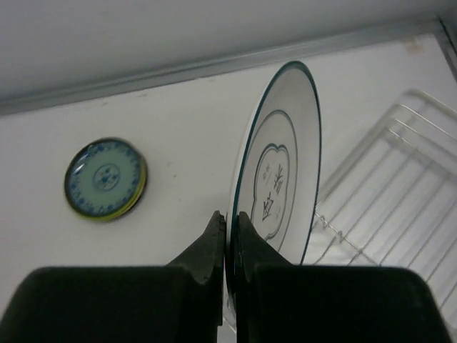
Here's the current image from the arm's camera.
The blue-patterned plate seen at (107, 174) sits 19.8 in from the camera.
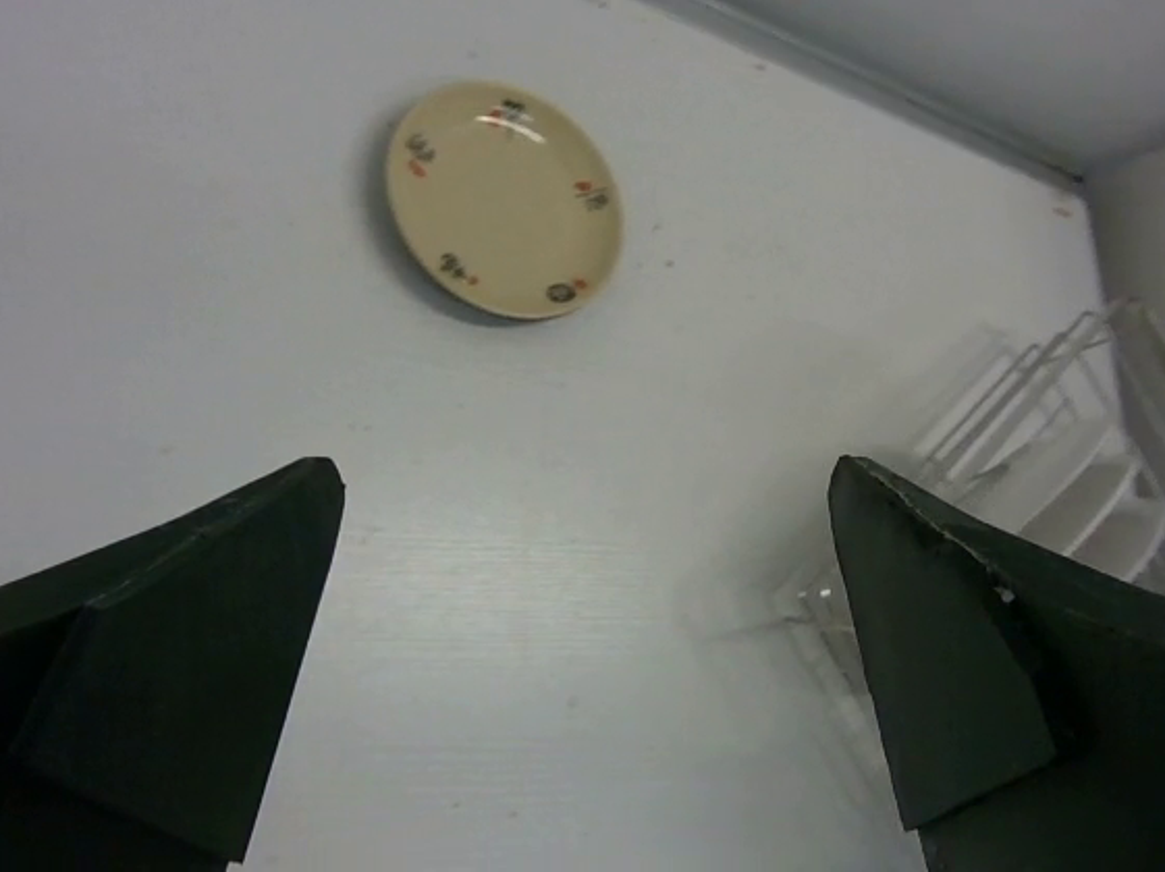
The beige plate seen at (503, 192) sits 19.0 in from the camera.
